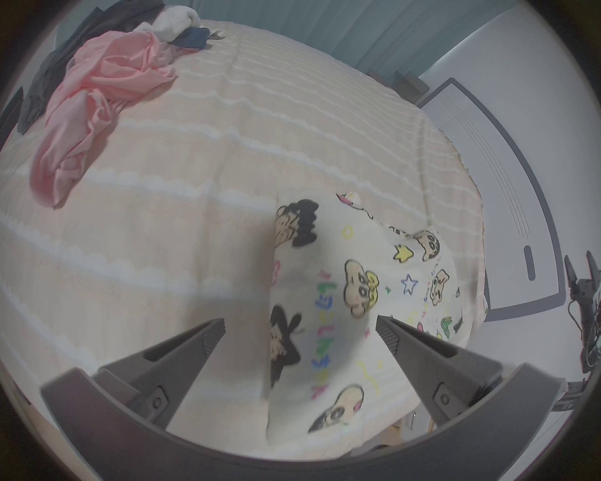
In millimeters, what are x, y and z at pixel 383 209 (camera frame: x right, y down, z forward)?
(128, -48, 231)

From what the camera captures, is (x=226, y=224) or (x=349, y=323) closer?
(x=349, y=323)

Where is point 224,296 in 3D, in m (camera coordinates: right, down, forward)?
(-0.057, 0.042, 0.111)

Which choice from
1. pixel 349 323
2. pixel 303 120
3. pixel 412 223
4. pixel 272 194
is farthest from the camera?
pixel 412 223

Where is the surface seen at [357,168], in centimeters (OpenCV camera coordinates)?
(9.1, -11.4, 23.5)

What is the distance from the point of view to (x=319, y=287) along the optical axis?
0.10 meters

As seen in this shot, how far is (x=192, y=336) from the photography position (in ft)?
0.20

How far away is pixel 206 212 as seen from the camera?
123 millimetres

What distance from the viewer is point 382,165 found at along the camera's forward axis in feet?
0.92

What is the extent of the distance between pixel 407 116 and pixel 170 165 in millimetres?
847

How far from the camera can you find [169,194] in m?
0.11

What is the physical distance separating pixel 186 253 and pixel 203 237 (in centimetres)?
1.8

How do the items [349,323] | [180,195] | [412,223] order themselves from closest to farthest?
[349,323], [180,195], [412,223]

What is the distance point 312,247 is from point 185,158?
146mm

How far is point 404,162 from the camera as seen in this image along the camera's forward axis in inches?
13.68

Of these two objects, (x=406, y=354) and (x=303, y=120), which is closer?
(x=406, y=354)

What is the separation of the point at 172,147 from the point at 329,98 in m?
0.35

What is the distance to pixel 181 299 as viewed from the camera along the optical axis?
0.10 metres

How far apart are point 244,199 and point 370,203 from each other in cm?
17.1

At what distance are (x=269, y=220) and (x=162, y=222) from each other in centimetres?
9.1

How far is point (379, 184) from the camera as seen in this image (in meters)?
0.25

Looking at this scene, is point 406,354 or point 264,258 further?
point 264,258

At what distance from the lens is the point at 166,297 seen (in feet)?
0.30
